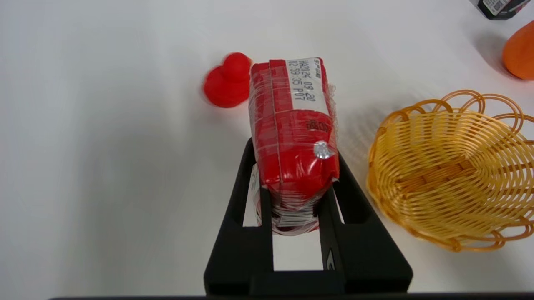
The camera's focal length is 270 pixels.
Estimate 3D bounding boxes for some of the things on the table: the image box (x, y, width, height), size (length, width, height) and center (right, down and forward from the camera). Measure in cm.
red plastic object: [203, 52, 48, 56], [4.1, 3.7, 4.0], [-3.7, -6.0, 24.9] cm

